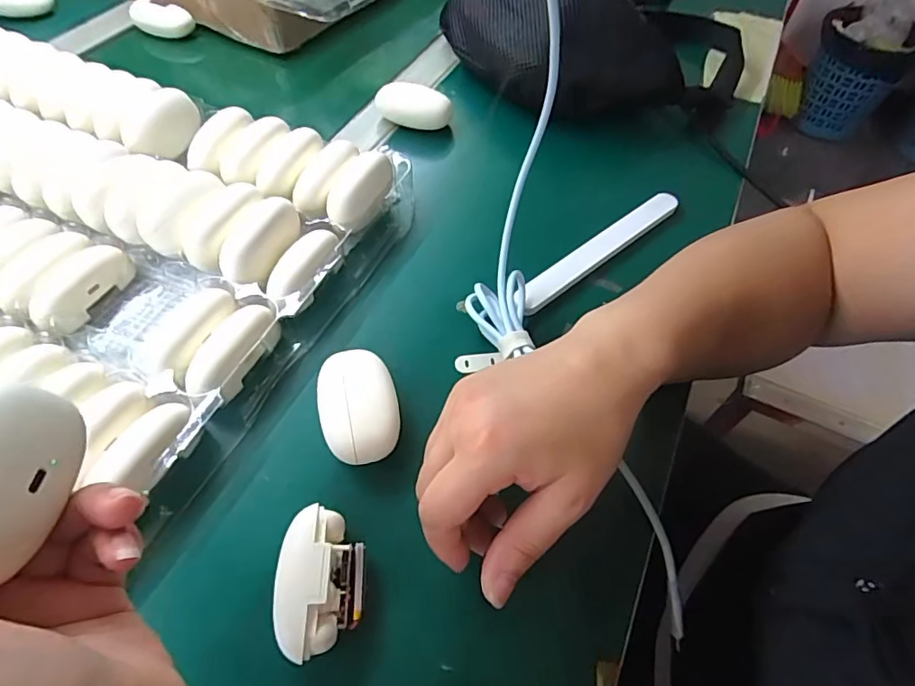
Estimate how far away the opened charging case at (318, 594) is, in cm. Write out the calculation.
Edge pixels: (316, 502), (309, 660)
Actual size: about 7.5 cm
Size in the image = sqrt((316 - 309)^2 + (660 - 502)^2) = 158 px
Focal length: about 520 px
Depth = focal length * actual size / size in the image = 520 * 7.5 / 158 = 24.7 cm
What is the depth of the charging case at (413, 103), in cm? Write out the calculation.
Edge pixels: (374, 98), (452, 115)
Actual size: about 7.3 cm
Size in the image = sqrt((452 - 374)^2 + (115 - 98)^2) = 80 px
Depth = focal length * actual size / size in the image = 520 * 7.3 / 80 = 47.5 cm
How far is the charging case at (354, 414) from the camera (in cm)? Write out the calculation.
Edge pixels: (358, 348), (358, 465)
Actual size: about 6.7 cm
Size in the image = 465 - 348 = 117 px
Depth = focal length * actual size / size in the image = 520 * 6.7 / 117 = 29.8 cm
